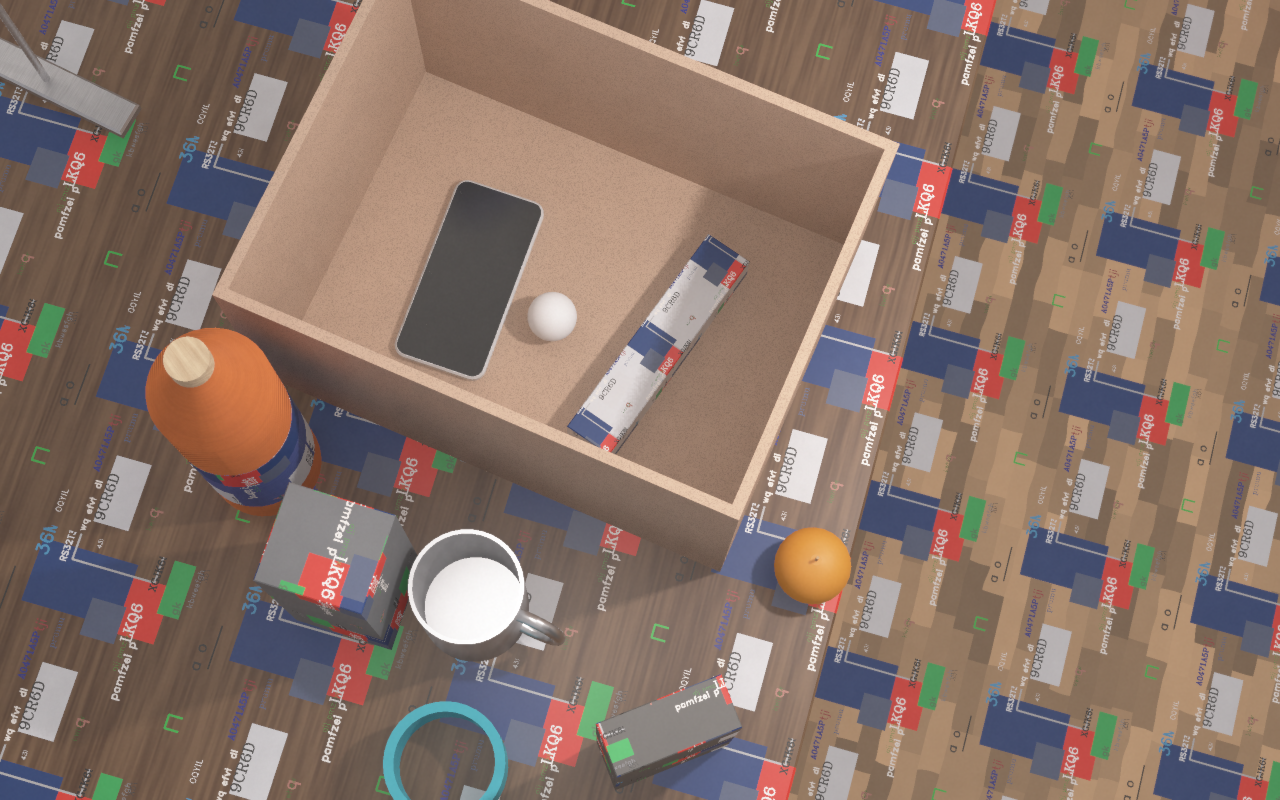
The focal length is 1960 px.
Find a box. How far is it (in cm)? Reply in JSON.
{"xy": [338, 565], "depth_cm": 134.7}
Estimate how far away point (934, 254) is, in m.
2.385
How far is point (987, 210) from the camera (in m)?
2.401
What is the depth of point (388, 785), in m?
1.461
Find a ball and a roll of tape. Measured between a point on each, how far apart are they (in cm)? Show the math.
Ball: pixel (552, 316), depth ≈ 156.0 cm
Roll of tape: pixel (428, 716), depth ≈ 148.7 cm
Difference in the image plane ≈ 31.9 cm
Depth difference = 156.0 - 148.7 = 7.3 cm
Distance = sqrt(difference in the image plane^2 + depth difference^2) = sqrt(31.9^2 + 7.3^2) = 32.7 cm
